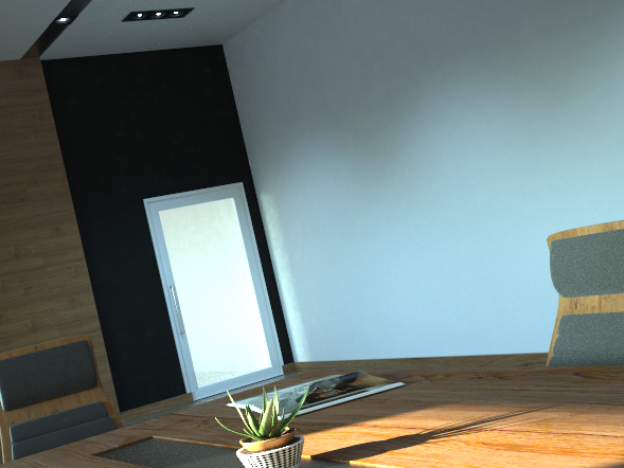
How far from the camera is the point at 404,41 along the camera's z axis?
796 cm

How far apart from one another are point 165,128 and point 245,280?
1.84 meters

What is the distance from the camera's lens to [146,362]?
9442mm

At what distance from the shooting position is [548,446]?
5.55 feet

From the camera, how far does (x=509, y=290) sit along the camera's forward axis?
24.5 ft

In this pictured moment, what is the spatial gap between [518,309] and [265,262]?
11.9ft

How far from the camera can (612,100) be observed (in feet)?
20.9

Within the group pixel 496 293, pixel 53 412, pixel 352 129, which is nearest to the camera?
pixel 53 412

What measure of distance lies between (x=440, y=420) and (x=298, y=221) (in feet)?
25.3

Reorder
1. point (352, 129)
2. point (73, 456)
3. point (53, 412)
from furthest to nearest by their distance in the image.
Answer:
1. point (352, 129)
2. point (53, 412)
3. point (73, 456)

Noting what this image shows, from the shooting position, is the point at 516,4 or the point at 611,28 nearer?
the point at 611,28

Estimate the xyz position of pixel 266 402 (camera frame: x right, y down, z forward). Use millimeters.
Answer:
(-99, 368, 2031)

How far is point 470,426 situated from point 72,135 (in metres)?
7.99

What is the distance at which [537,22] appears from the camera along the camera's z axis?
6.77 m

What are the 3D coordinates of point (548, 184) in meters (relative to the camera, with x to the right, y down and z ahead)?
(1.71, -0.36, 6.94)

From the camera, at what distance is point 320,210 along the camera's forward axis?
9.42m

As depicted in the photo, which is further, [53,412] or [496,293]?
[496,293]

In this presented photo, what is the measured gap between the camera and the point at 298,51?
9.25 m

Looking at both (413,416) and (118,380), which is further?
(118,380)

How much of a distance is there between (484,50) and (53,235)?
14.6 ft

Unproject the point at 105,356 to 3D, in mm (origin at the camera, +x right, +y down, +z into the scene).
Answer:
(-2034, 1205, 9112)

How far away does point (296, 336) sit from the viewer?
33.6 feet

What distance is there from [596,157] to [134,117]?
5015 mm
